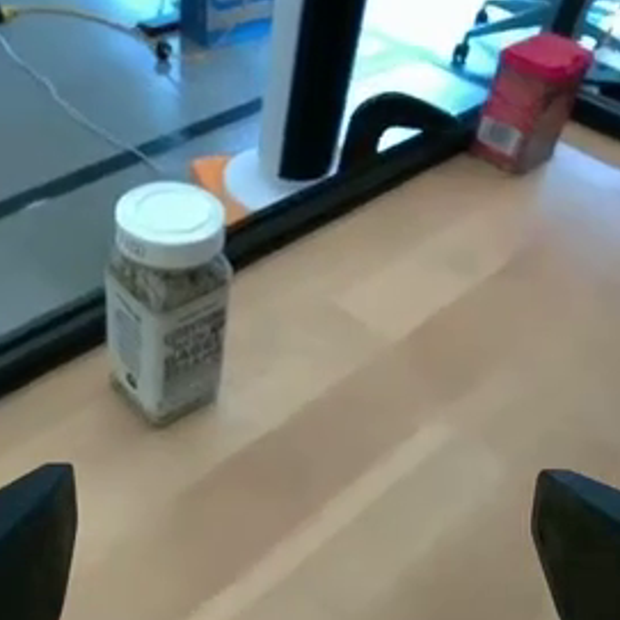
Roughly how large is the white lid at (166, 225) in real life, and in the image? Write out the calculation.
True size: about 4.2 cm
Opposite edges: (117, 225), (223, 225)
Size in the image = 223 - 117 = 106 px
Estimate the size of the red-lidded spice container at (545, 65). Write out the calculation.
True size: about 9.6 cm
Opposite edges: (500, 165), (556, 35)
Size in the image = sqrt((556 - 500)^2 + (165 - 35)^2) = 142 px
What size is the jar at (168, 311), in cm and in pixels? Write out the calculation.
True size: about 11.2 cm
Opposite edges: (168, 184), (168, 422)
Size in the image = 422 - 184 = 238 px
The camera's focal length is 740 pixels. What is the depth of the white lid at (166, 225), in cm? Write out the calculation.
Distance from the camera = focal length * true size / size in the image = 740 * 4.2 / 106 = 29.3 cm
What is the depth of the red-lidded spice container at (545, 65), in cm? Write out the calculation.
Distance from the camera = focal length * true size / size in the image = 740 * 9.6 / 142 = 50.0 cm
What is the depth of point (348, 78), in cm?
140.1
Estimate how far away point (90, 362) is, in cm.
38.7
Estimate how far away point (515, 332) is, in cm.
42.8
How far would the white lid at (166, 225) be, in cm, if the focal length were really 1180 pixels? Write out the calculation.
Distance from the camera = focal length * true size / size in the image = 1180 * 4.2 / 106 = 46.8 cm
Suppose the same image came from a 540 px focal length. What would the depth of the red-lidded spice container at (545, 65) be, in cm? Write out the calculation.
Distance from the camera = focal length * true size / size in the image = 540 * 9.6 / 142 = 36.5 cm
